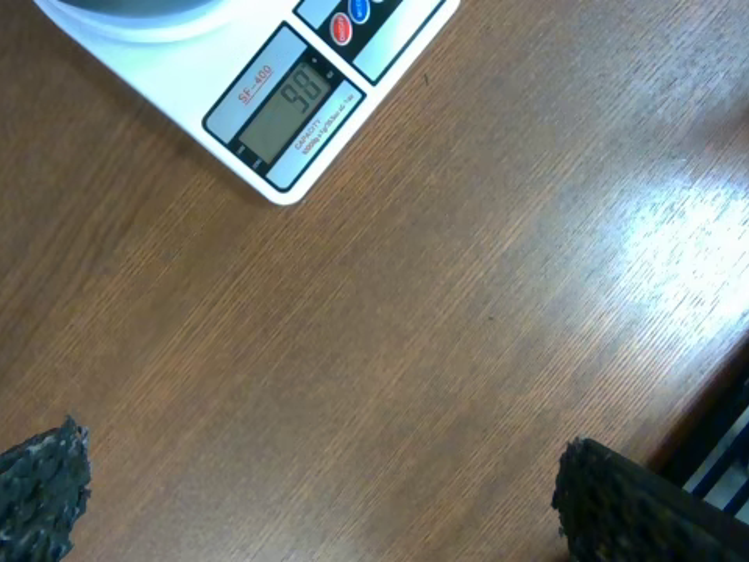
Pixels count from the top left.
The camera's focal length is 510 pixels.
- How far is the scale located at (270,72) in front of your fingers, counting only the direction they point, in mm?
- 205 mm or so.
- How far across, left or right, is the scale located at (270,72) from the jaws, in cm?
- It comes to 3.1 cm to the left.
